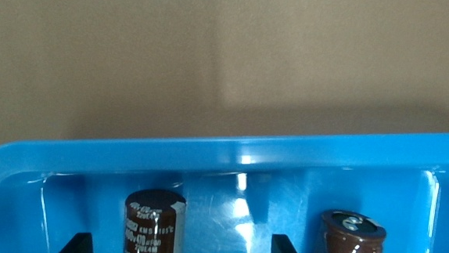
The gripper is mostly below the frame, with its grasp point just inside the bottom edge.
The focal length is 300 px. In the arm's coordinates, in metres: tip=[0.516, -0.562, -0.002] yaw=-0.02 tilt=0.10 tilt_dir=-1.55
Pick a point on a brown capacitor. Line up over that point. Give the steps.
Brown capacitor: pixel (154, 211)
Going straight down, the gripper lands at: (182, 250)
Offset right in the picture: about -0.010 m
Offset up in the picture: about 0.034 m
Picture right, in the arm's axes = (cos(yaw), sin(yaw)) = (cos(-0.02), sin(-0.02)) = (1.000, -0.020)
Picture up, in the arm's axes = (-sin(yaw), cos(yaw)) = (0.020, 1.000)
Move = offset right * picture right + offset up * picture up = -0.010 * (1.000, -0.020) + 0.034 * (0.020, 1.000) = (-0.009, 0.034) m
Goal = tip + move = (0.516, -0.562) + (-0.009, 0.034) = (0.507, -0.528) m
Distance to move = sqrt((-0.009)^2 + 0.034^2) = 0.035 m
Lined up to begin with (within 0.02 m)? 0.035 >= 0.02, so no
